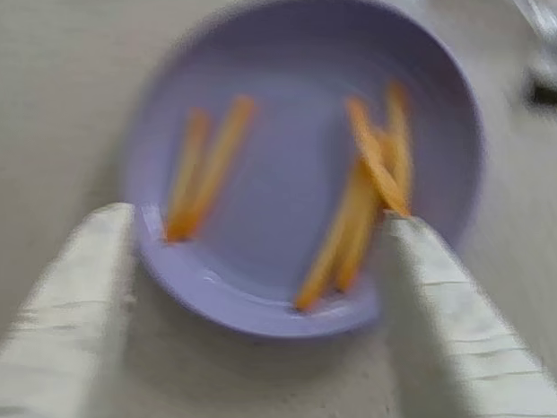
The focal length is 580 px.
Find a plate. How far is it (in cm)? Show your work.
Position in the image: (309, 49)
Endpoints: (125, 165), (481, 165)
Size in the image = 481 - 125 = 356 px
Real size ≈ 19.3 cm
Depth = focal length × real size / size in the image = 580 × 19.3 / 356 = 31.4 cm
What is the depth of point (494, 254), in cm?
29.7
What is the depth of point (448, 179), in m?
0.295
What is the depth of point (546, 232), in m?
0.292
